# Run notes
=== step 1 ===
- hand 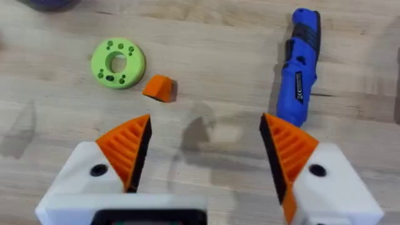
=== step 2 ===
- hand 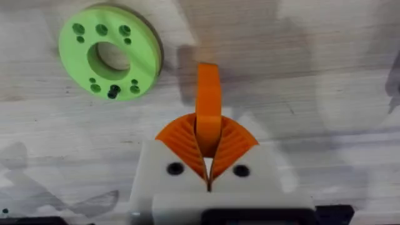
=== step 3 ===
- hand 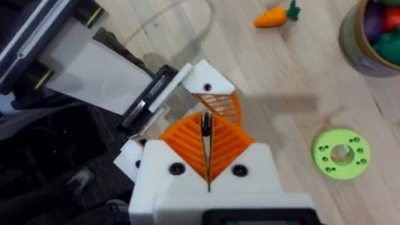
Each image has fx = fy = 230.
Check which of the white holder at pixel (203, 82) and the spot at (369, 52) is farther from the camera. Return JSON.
{"result": "spot at (369, 52)"}
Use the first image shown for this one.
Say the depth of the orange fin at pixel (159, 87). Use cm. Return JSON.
{"result_cm": 32.8}
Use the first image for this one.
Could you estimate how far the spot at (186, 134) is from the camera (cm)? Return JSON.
{"result_cm": 39.6}
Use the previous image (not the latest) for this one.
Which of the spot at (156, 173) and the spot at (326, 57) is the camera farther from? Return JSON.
{"result": "spot at (326, 57)"}
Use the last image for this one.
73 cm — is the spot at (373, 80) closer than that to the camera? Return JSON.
{"result": true}
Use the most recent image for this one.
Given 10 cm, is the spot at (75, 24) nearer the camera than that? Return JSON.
{"result": false}
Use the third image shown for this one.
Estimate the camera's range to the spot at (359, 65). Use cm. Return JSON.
{"result_cm": 39.0}
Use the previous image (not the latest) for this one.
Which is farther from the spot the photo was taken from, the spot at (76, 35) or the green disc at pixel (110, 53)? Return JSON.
{"result": "green disc at pixel (110, 53)"}
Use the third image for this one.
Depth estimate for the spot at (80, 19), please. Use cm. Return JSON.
{"result_cm": 16.7}
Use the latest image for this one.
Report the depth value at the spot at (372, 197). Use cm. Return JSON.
{"result_cm": 40.6}
